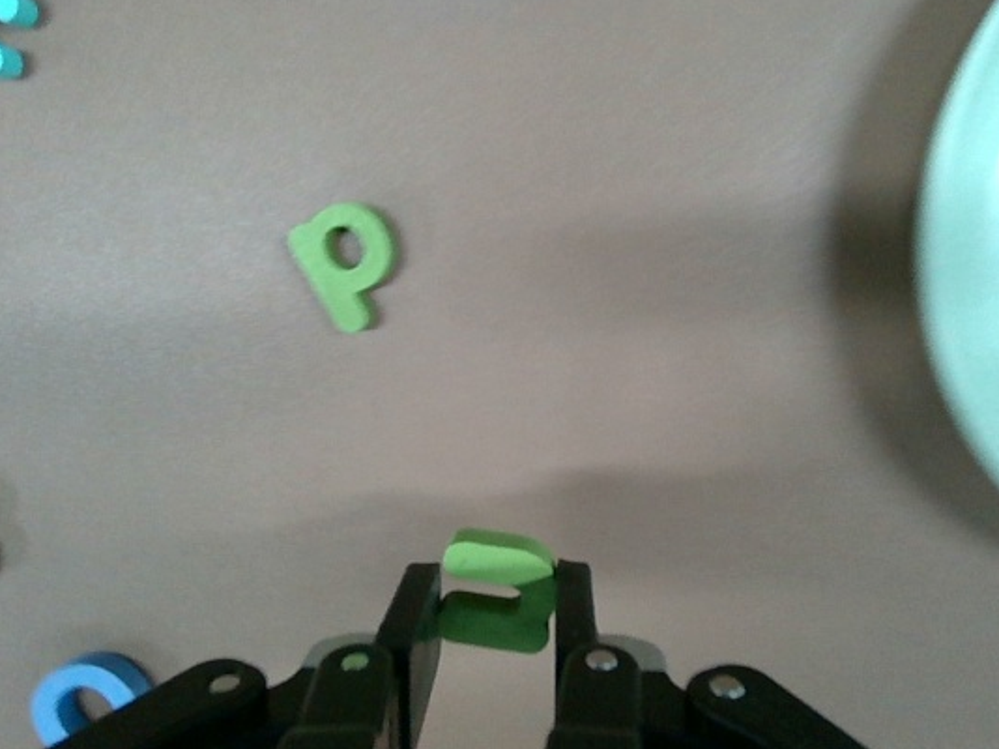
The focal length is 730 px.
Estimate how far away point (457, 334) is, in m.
0.204
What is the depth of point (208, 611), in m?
0.216
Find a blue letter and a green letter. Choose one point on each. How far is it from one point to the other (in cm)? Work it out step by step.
Blue letter: at (88, 691), depth ~ 22.0 cm
Green letter: at (500, 618), depth ~ 15.3 cm
Gap in the image plane ~ 13.8 cm
Depth gap = 22.0 - 15.3 = 6.7 cm
Total distance = sqrt(gap in the image plane**2 + depth gap**2) = sqrt(13.8**2 + 6.7**2) = 15.3 cm
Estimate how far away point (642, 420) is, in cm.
20.7
